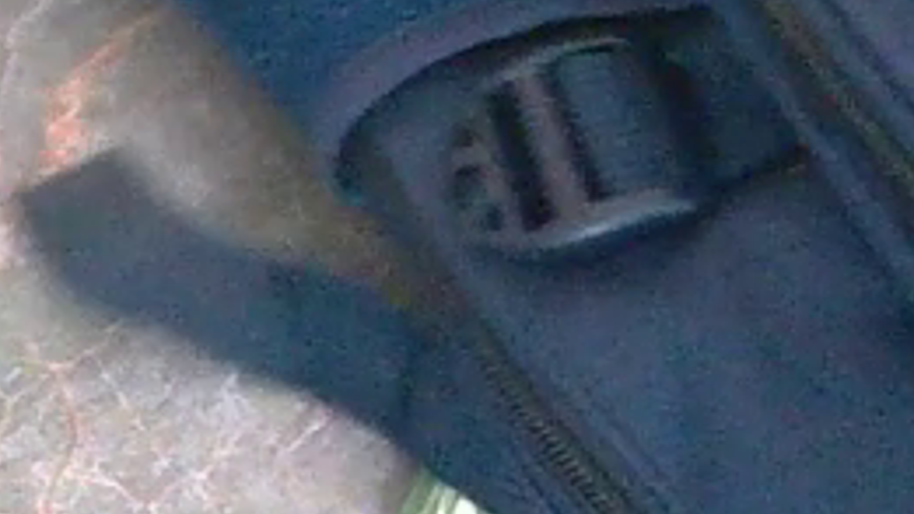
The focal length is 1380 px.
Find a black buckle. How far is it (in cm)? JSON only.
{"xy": [572, 155], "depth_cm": 20.4}
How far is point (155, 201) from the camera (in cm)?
28.4
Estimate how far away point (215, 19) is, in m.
0.25
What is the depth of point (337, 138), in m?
0.22
